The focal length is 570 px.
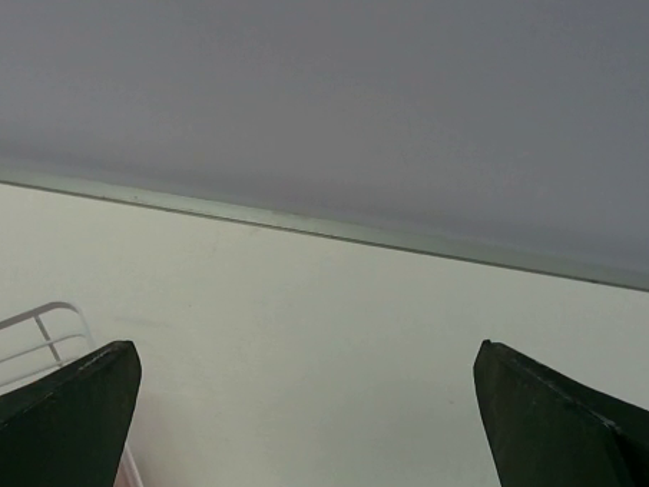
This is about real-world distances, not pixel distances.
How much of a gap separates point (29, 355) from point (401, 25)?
43.3cm

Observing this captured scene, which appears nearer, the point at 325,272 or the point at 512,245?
the point at 325,272

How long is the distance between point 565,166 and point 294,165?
0.264 metres

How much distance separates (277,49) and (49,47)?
21.3cm

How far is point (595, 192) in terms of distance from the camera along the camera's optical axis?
56.7 cm

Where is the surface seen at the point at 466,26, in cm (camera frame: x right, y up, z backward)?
(10.9, 16.7, -44.7)

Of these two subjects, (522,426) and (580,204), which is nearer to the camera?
(522,426)

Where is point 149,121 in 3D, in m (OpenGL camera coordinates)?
(-0.177, 0.123, -0.570)

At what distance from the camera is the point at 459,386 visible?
525 mm

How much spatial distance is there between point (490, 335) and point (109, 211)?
42.3 centimetres

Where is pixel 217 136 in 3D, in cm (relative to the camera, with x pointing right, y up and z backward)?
(-10.9, 10.8, -57.6)

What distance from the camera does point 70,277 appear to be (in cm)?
55.7

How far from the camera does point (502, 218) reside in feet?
2.013

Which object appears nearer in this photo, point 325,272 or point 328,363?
point 328,363

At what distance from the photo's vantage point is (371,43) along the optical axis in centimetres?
46.9

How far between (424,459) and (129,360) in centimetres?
39.7

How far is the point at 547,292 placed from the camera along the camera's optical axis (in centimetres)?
60.1

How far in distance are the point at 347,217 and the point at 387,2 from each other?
25.1cm

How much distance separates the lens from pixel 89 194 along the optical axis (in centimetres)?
62.9

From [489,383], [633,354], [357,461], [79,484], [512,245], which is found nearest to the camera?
[79,484]

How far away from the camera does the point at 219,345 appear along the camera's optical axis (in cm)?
52.7

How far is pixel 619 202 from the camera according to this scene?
57.3cm

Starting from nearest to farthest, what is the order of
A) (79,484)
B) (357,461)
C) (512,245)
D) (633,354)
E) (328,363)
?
1. (79,484)
2. (357,461)
3. (328,363)
4. (633,354)
5. (512,245)
